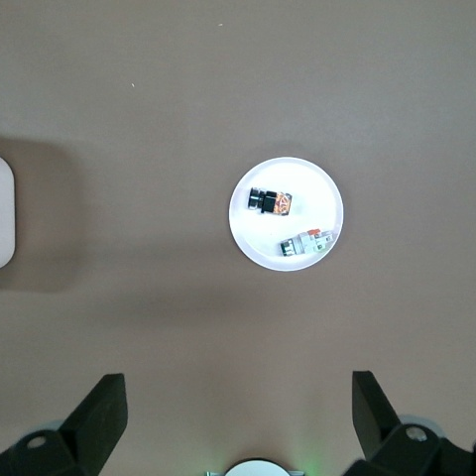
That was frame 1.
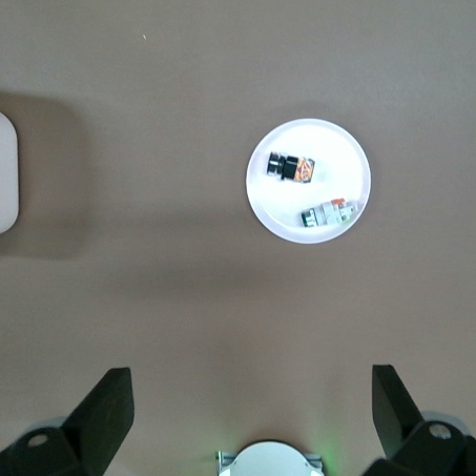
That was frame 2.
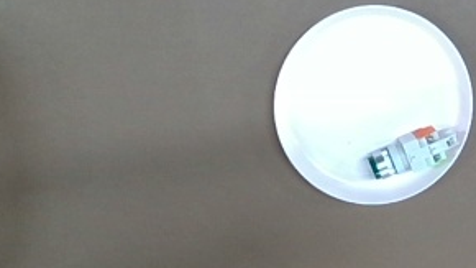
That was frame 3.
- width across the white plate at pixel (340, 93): 19 centimetres
